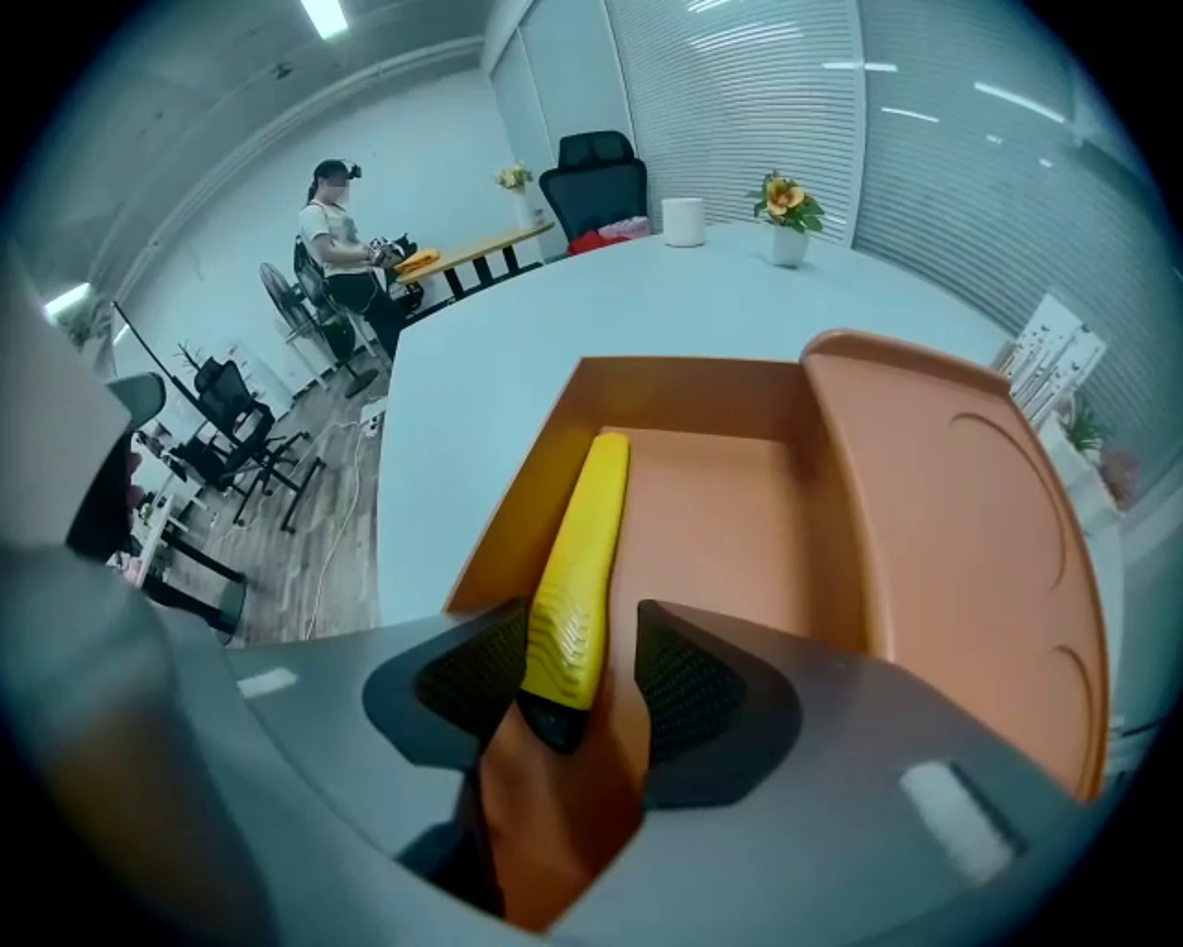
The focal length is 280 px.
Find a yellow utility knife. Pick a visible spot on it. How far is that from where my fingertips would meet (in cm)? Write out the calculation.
Where the fingertips would meet: at (572, 598), depth: about 10.7 cm
Yellow utility knife: at (577, 548), depth: about 13.0 cm
Forward = object depth - fingertip depth = 13.0 - 10.7 = 2.3 cm
Right of the fingertips: about 0.1 cm
Down from the fingertips: about -1.4 cm
Total distance = sqrt(forward^2 + right^2 + down^2) = sqrt(2.3^2 + 0.1^2 + (-1.4)^2) = 2.7 cm
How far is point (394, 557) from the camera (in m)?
0.16
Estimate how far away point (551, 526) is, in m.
0.14
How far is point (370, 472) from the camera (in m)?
1.42
